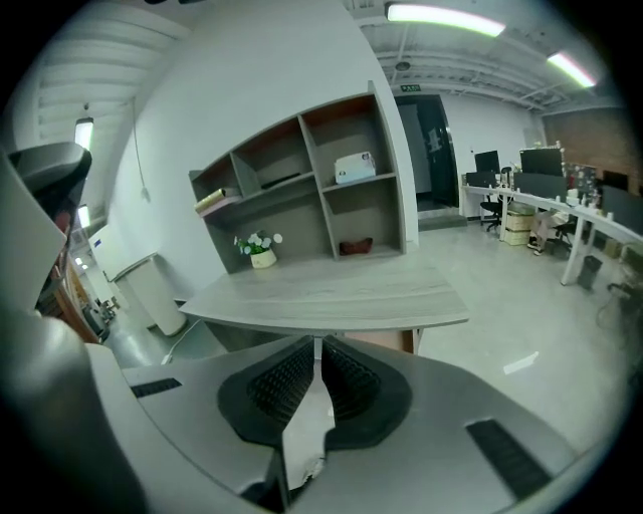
Input: What distance is there between the spot at pixel [434, 200] and the potted plant near [258, 248]?
1: 6.264 metres 2: 9.721 metres 3: 4.036 metres 4: 2.601 metres
Output: 3
Input: Is the desk near [331, 297] at a shallower depth than the potted plant near [258, 248]?
1: Yes 2: No
Output: 1
Input: What distance is the spot at pixel [311, 213] from the camera at?
1: 0.147 metres 2: 0.636 metres 3: 0.306 metres
Output: 2
Input: Now find how far the spot at pixel [336, 281] is from the desk near [331, 297].
1: 0.116 metres 2: 0.029 metres 3: 0.046 metres 4: 0.073 metres
Output: 4
